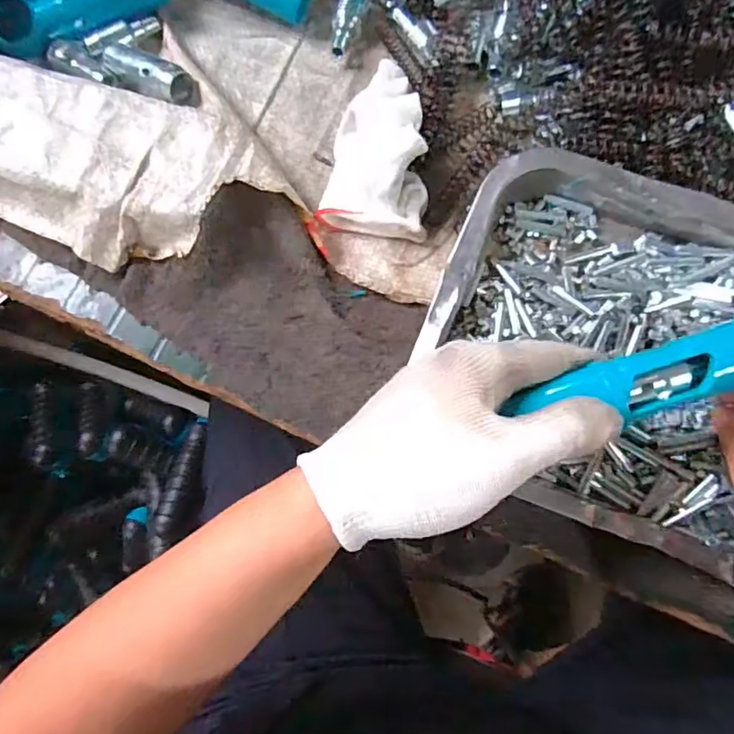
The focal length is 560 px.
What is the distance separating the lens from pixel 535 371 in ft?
0.82

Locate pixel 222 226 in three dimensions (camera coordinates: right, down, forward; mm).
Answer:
(-88, -85, 336)

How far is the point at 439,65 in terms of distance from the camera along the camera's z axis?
1.214 ft

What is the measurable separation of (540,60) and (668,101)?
0.265 feet

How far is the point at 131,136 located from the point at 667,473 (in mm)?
363

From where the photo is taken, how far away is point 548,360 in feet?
0.83

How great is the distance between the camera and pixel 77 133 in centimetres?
33.8

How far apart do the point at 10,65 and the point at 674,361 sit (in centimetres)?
42.6

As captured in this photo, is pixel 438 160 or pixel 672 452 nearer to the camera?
pixel 672 452

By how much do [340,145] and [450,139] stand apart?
0.235 feet

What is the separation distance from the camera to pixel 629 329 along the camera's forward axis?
322mm

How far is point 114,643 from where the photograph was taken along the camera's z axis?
0.23 meters

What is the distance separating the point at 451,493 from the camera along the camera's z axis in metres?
0.21

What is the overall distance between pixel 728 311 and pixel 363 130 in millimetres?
224

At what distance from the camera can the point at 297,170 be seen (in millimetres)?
371

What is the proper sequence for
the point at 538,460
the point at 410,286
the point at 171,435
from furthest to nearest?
the point at 171,435 > the point at 410,286 > the point at 538,460

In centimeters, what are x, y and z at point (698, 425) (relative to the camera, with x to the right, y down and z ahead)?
(17.4, 3.2, 30.5)

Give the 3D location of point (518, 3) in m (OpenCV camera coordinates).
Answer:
(0.092, -0.224, 0.359)

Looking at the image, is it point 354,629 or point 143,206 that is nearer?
point 143,206

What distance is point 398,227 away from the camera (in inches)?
13.65

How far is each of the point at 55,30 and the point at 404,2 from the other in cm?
23.5

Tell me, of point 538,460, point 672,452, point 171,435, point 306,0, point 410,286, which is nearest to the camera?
point 538,460

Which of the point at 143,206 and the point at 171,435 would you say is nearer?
the point at 143,206
